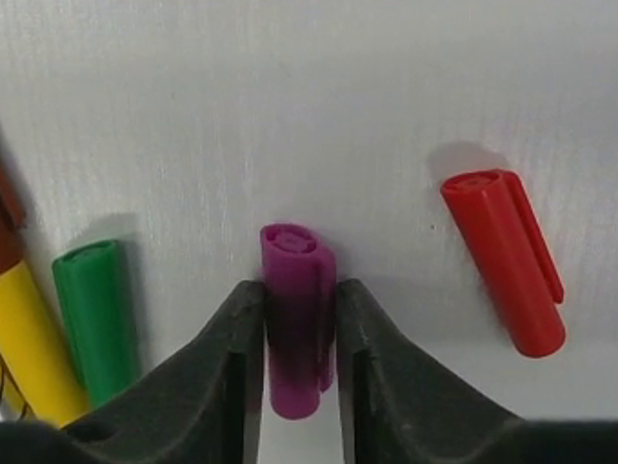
Operator: To nest the green cap at (93,286) onto the dark red cap at (488,204), which horizontal direction must the green cap at (93,286) move as the camera sees it: right or left?
Robot: Right
Operator: Is the dark red cap at (488,204) closest to the right or left edge of the photo?
Robot: Right
Operator: After spinning the image half a turn, is the green cap at (93,286) on the right-hand side?
Robot: Yes
